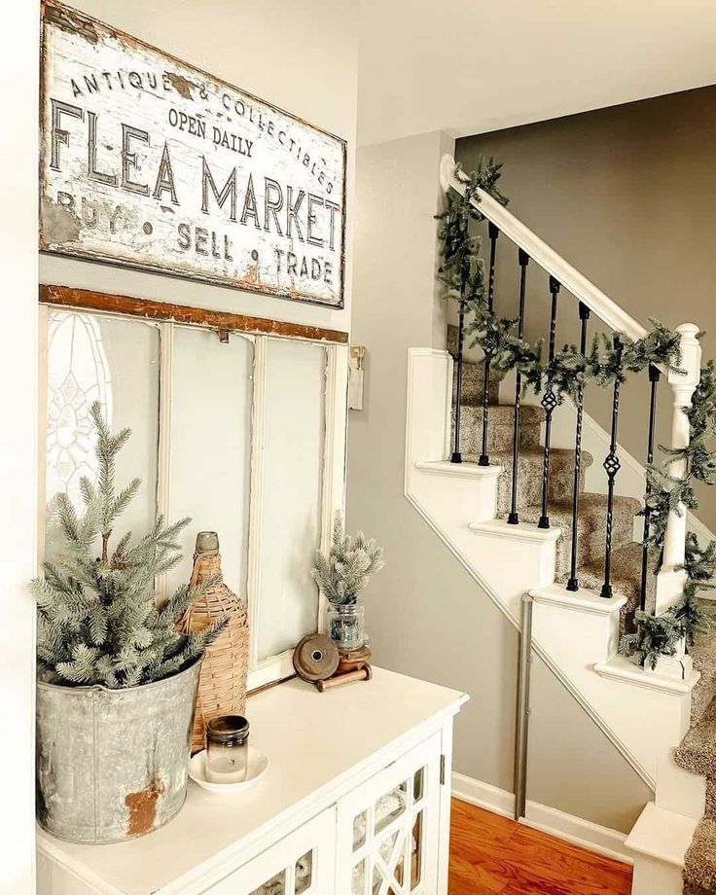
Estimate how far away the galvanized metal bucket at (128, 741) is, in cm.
106.6
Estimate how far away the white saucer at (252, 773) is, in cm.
128.1
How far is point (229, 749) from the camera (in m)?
1.248
